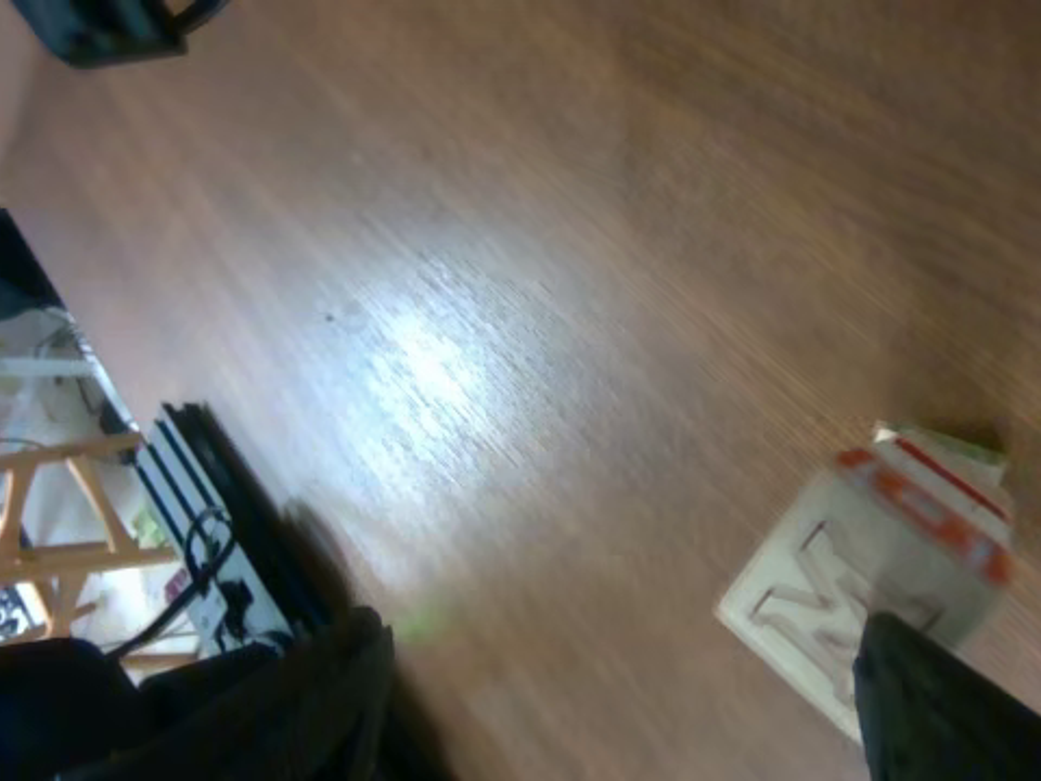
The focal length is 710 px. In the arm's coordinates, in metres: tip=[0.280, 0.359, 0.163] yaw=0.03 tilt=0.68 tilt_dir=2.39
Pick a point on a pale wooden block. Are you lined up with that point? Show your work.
Pale wooden block: pixel (864, 584)
Going straight down, the gripper lands at: (864, 504)
Gap right in the image ≈ 0.027 m
Gap up in the image ≈ 0.006 m (as if seen from straight overhead; perspective puts the point's pixel below the landing spot)
Image right, in the arm's axes = (cos(yaw), sin(yaw)) = (cos(0.03), sin(0.03)) = (1.000, 0.030)
Image up, in the arm's axes = (-sin(yaw), cos(yaw)) = (-0.030, 1.000)
Move = gap right · image right + gap up · image up = 0.027 · (1.000, 0.030) + 0.006 · (-0.030, 1.000) = (0.027, 0.007) m
Goal = tip + move = (0.280, 0.359) + (0.027, 0.007) = (0.307, 0.366) m
Length of the move = √(0.027² + 0.007²) = 0.028 m
Lined up (within 0.02 m)? 0.028 ≥ 0.02, so no
